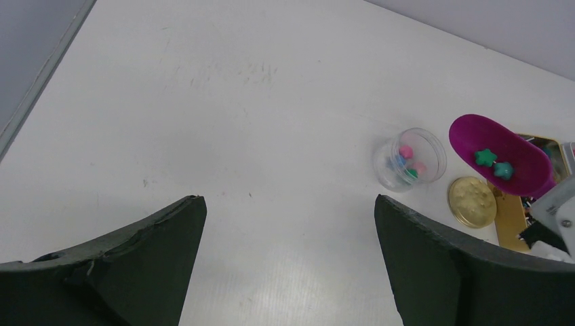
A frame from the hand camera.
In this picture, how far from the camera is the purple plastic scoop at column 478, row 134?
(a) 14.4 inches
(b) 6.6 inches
(a)
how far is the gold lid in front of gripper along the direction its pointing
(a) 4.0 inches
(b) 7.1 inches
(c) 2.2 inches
(b)
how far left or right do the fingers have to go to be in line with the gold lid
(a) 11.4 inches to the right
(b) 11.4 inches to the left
(a)
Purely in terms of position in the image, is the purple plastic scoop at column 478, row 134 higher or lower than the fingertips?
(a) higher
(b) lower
(a)
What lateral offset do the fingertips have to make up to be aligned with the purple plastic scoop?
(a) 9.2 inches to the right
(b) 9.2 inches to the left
(a)
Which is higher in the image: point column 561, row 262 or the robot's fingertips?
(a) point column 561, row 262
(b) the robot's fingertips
(b)
